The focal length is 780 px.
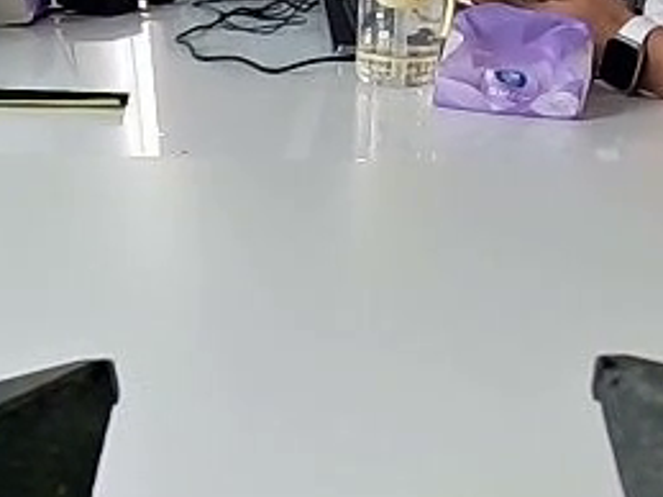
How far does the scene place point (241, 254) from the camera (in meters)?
0.357

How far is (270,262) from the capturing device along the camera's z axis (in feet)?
1.154

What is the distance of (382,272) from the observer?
0.341 meters

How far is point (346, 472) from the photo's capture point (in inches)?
8.78

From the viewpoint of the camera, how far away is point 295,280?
0.336 metres

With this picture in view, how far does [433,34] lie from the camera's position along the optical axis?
26.45 inches

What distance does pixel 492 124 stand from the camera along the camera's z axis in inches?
23.56
